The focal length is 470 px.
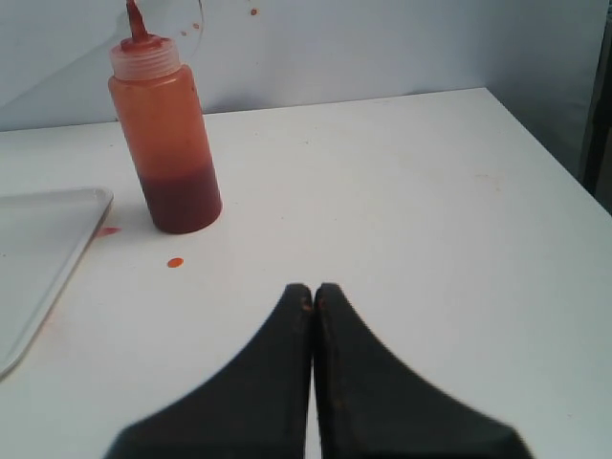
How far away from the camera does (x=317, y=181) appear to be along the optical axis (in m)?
0.510

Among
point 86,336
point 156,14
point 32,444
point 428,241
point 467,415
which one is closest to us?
point 467,415

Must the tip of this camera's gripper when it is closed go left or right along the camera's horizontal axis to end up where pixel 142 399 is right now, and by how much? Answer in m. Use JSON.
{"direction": "left", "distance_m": 0.105}

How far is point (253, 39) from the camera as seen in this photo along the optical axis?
649 millimetres

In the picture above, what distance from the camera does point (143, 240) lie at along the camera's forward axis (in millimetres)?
444

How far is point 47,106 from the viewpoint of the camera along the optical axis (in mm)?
686

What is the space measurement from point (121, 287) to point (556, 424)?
1.056 ft

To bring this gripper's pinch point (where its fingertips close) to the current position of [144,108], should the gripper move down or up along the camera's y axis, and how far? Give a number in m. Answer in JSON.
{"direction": "up", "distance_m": 0.116}

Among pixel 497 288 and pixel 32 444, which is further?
pixel 497 288

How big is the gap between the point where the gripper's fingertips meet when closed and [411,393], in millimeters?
55

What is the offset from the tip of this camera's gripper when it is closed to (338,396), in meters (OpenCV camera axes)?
(0.003, -0.007, -0.053)

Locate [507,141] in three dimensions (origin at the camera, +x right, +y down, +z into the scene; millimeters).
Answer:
(234, -81, 550)

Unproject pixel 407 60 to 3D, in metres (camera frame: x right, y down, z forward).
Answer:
(0.144, -0.211, 0.665)

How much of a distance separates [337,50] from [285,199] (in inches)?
11.04

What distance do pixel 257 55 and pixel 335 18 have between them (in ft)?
0.384

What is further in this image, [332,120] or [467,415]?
[332,120]

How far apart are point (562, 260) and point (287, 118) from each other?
404 millimetres

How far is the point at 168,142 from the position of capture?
0.398m

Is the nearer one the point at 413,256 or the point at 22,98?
the point at 413,256

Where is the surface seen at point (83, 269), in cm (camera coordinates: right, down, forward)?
(-19.4, 5.1, 41.5)

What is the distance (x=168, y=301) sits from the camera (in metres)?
0.372

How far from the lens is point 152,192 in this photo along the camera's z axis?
16.88 inches

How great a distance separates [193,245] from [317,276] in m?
0.124

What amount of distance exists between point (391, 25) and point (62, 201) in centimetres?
46.5

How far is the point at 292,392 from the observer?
0.068m

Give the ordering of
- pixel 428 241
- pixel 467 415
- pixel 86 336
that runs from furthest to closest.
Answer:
pixel 428 241 > pixel 86 336 > pixel 467 415

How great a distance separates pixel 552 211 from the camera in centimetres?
43.0
